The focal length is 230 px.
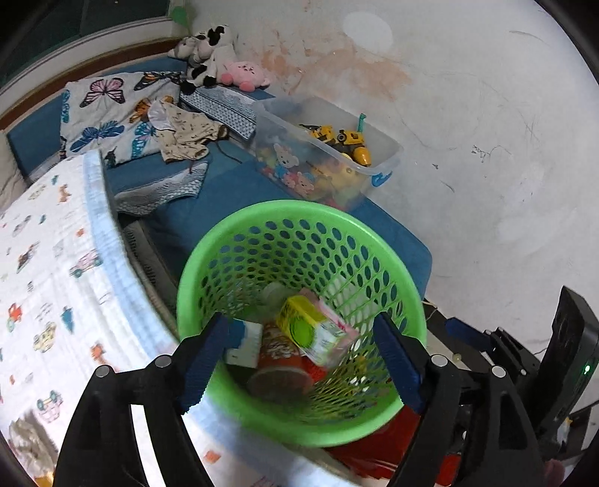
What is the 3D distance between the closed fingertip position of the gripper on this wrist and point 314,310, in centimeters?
21.8

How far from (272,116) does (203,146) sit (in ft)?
1.082

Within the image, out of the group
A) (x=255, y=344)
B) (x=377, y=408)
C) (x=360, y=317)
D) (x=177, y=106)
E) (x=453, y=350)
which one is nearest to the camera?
(x=377, y=408)

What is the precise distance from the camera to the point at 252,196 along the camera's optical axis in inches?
27.46

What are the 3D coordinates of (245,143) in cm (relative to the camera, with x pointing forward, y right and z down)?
(80.4, -20.8, -43.2)

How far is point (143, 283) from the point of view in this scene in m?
0.192

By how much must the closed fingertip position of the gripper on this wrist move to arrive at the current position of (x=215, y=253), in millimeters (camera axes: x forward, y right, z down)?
(98, -86, -37)

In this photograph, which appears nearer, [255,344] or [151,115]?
[255,344]

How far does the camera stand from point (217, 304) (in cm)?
28.6

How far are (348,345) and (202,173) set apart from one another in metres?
0.671

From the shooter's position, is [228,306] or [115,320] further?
[228,306]

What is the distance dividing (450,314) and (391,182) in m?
0.656

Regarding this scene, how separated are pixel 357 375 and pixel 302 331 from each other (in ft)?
0.341

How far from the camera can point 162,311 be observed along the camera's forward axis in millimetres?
182

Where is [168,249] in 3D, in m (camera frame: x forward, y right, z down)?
(0.532, -0.340, -0.014)

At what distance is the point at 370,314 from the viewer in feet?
1.058

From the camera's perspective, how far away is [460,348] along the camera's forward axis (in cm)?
90.7

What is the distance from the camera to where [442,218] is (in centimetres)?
70.2

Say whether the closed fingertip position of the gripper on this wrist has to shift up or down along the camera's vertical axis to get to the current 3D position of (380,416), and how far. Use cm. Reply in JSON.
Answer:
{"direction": "down", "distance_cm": 11.3}

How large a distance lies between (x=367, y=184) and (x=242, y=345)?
0.528 meters

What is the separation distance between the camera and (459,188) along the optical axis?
0.601 metres

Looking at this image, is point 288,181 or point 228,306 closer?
point 228,306

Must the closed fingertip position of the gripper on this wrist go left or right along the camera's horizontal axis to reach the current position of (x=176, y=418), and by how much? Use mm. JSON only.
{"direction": "left", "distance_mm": 35}

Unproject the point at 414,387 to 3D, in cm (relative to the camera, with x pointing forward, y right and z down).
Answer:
(6.5, 4.1, 4.7)

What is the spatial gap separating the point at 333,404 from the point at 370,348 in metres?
0.100

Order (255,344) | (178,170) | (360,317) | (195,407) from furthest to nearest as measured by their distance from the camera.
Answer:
(178,170), (360,317), (255,344), (195,407)

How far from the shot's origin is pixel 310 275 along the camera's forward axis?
383mm
